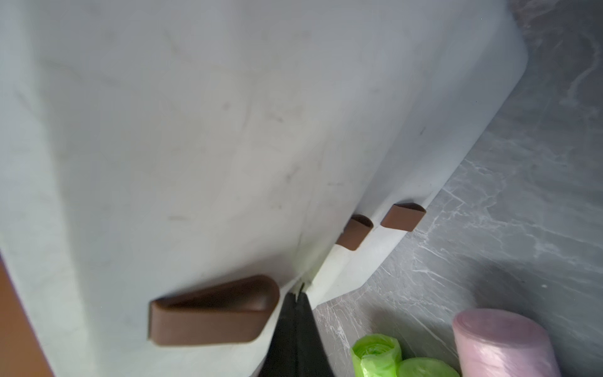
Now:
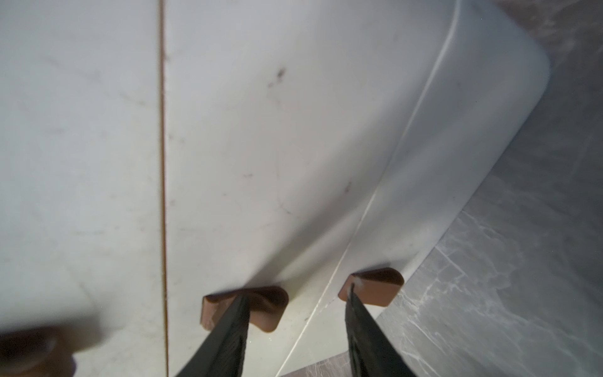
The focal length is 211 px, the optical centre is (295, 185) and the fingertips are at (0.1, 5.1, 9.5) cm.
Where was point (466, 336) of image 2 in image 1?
[464, 244]
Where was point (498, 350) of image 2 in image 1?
[487, 247]
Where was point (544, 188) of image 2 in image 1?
[520, 136]
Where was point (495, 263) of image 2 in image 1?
[486, 190]
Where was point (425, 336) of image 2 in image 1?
[432, 254]
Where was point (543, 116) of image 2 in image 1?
[521, 88]
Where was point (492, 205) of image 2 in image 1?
[485, 152]
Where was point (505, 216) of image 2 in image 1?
[494, 157]
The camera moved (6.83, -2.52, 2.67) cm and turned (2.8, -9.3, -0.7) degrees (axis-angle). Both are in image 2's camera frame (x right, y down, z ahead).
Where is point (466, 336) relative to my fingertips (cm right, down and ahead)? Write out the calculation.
Match in image 1: (464, 244)
Lens distortion: small
Without the rotation = (464, 244) rotated by (-2.8, 9.3, 0.7) degrees = (532, 269)
Disparity in y = 269 - 336 = -67 px
Pixels from centre = 269 - 185 = 84 px
Depth = (focal length * move down - pixels from centre * move ahead) / disparity = (211 * (-2.52) - 84 * 2.67) / (-67) = (-531.72 - 224.28) / (-67) = -756 / (-67) = 11.3 cm
Right of the camera ≈ 9.2 cm
Down from the camera ≈ 7.5 cm
Offset = (right, down, depth) - fingertips = (9.2, 7.5, 11.3) - (0.1, 5.1, 9.5) = (9.1, 2.4, 1.8) cm
Between the fingers? no
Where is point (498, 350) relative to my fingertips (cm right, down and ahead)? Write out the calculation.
Match in image 1: (487, 247)
Lens distortion: small
Without the rotation = (487, 247) rotated by (-2.8, 9.3, 0.7) degrees = (565, 275)
Disparity in y = 275 - 350 = -75 px
Pixels from centre = 275 - 185 = 90 px
Depth = (focal length * move down - pixels from centre * move ahead) / disparity = (211 * (-2.52) - 90 * 2.67) / (-75) = (-531.72 - 240.3) / (-75) = -772.02 / (-75) = 10.3 cm
Right of the camera ≈ 9.9 cm
Down from the camera ≈ 7.5 cm
Offset = (right, down, depth) - fingertips = (9.9, 7.5, 10.3) - (0.1, 5.1, 9.5) = (9.8, 2.4, 0.8) cm
Between the fingers? no
